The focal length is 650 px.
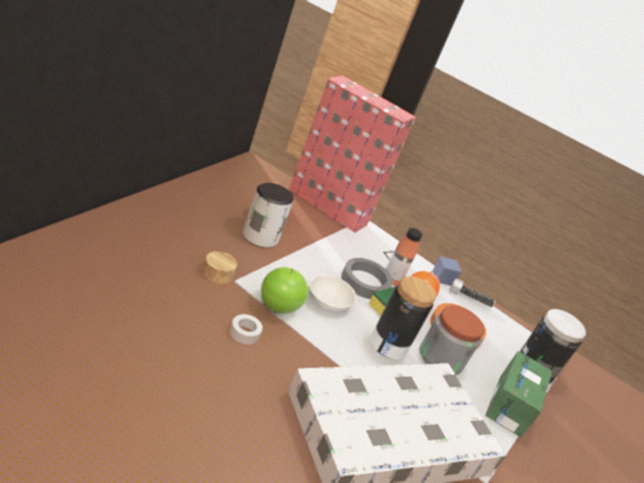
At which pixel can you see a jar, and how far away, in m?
(452,338), 1.091 m

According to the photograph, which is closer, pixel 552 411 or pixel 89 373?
pixel 89 373

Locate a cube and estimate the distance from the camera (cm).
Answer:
(447, 271), 136.0 cm

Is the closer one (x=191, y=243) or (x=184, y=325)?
(x=184, y=325)

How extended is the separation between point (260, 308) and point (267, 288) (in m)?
0.052

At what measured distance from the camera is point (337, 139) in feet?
4.525

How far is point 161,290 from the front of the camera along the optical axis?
3.531 feet

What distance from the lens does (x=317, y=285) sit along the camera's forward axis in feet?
3.951

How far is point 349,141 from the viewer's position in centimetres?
136.5

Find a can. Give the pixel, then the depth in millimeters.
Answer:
(268, 214), 1226 millimeters

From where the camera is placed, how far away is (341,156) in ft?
4.551

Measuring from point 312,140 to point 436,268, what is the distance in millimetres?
387

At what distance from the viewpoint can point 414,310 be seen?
3.464ft

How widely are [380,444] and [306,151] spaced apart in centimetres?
73.4

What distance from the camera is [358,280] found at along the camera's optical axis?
1243mm

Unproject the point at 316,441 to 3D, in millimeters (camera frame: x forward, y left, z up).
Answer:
(888, 8, -275)

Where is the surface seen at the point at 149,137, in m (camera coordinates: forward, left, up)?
(1.231, 0.327, 0.198)

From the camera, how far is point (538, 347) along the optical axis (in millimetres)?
1172

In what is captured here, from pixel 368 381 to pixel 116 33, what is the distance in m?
0.668

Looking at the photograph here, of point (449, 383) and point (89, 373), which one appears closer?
point (89, 373)
